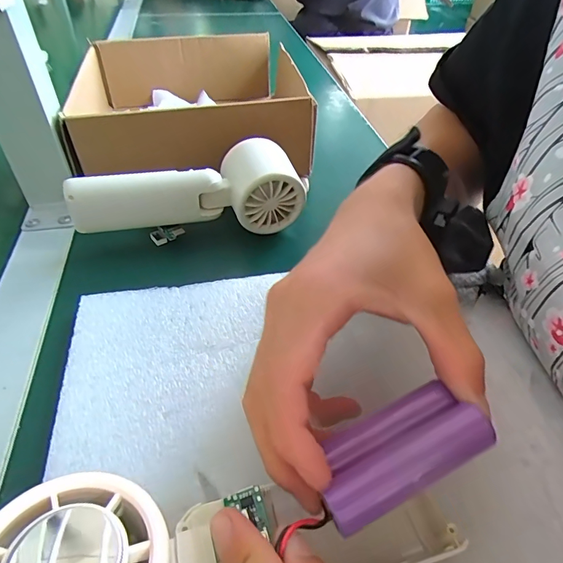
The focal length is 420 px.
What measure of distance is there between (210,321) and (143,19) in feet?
2.827

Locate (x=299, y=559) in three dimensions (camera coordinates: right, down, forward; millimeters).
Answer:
(6, 87, 132)

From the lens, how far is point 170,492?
18.5 centimetres

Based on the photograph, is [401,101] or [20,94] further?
[401,101]

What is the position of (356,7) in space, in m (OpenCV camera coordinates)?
(0.203, -0.745, 1.141)

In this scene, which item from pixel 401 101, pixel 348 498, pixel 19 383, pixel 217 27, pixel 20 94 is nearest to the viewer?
pixel 348 498

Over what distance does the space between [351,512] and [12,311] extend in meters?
0.242

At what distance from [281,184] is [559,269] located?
0.596 ft

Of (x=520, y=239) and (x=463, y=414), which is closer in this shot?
(x=463, y=414)

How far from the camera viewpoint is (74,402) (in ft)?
0.703

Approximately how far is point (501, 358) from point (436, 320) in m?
0.086

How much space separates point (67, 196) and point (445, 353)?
0.823 feet

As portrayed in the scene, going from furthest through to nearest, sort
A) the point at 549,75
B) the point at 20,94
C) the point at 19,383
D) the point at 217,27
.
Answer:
the point at 217,27, the point at 20,94, the point at 19,383, the point at 549,75

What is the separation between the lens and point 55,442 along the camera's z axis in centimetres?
20.0

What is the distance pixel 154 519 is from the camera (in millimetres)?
134

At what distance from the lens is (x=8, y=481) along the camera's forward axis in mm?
195

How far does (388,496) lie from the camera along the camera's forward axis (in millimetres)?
144

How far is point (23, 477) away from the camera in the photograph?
0.650 ft

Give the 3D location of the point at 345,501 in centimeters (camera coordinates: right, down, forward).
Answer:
(2.2, 7.6, 14.4)

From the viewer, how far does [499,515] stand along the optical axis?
175 millimetres

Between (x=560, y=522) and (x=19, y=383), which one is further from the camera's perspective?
(x=19, y=383)

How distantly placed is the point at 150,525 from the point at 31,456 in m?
0.112

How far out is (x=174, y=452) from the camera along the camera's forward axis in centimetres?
19.8
